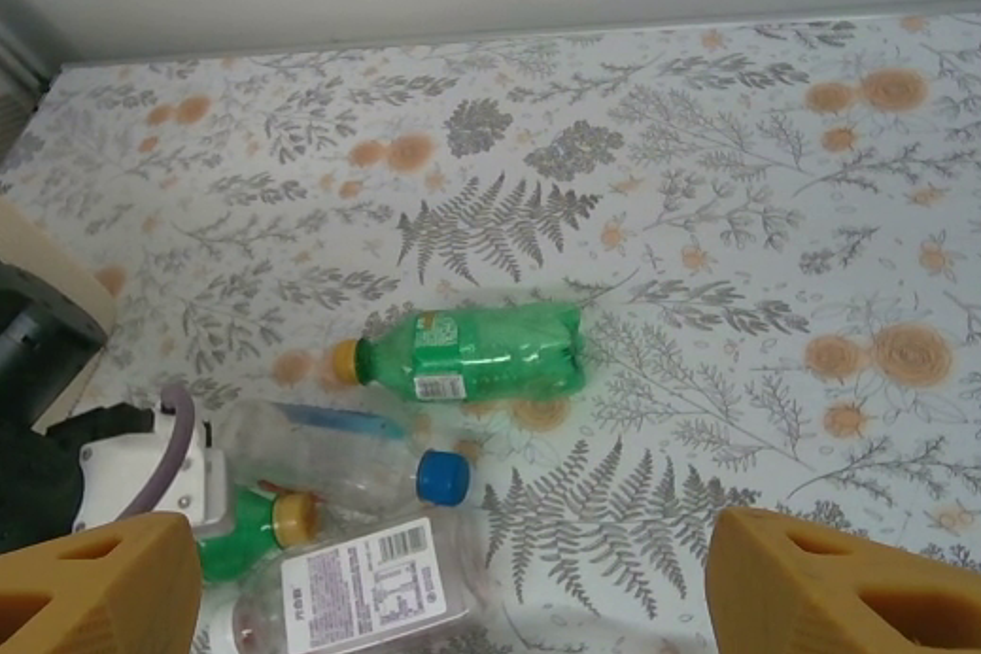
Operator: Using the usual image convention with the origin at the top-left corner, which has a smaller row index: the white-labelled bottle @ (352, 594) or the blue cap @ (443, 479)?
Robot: The blue cap
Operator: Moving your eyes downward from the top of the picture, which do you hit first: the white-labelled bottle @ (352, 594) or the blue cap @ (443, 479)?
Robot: The blue cap
